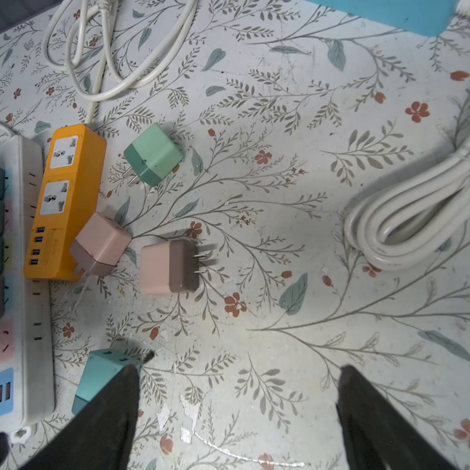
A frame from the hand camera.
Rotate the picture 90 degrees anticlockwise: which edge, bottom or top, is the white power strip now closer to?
bottom
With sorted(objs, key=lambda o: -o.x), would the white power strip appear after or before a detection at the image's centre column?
after
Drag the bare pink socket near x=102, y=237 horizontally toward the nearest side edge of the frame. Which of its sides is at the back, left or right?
right
